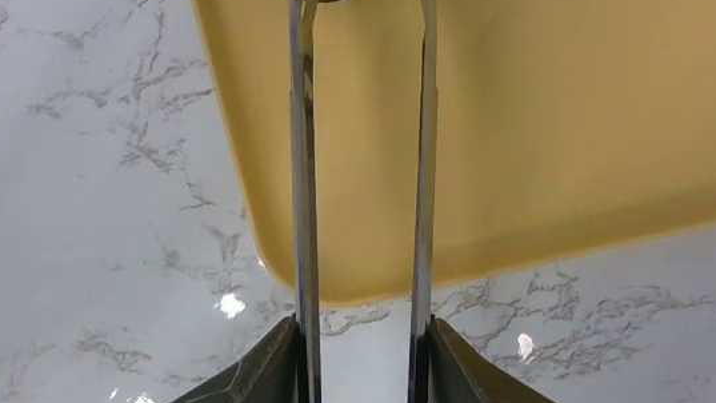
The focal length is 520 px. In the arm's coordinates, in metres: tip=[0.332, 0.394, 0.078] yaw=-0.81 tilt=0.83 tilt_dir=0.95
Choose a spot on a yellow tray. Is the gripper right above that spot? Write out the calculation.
Yellow tray: at (619, 78)
Where the gripper would land: (392, 304)
Offset right in the image ≈ 0.081 m
Offset up in the image ≈ 0.083 m
Image right, in the arm's axes = (cos(yaw), sin(yaw)) = (cos(-0.81), sin(-0.81)) = (0.689, -0.724)
Image up, in the arm's axes = (-sin(yaw), cos(yaw)) = (0.724, 0.689)
Move = offset right · image right + offset up · image up = 0.081 · (0.689, -0.724) + 0.083 · (0.724, 0.689) = (0.116, -0.001) m
New position = tip + move = (0.332, 0.394) + (0.116, -0.001) = (0.448, 0.393) m
Length of the move = √(0.116² + (-0.001)²) = 0.116 m
Lined up (within 0.02 m)? 0.116 ≥ 0.02, so no
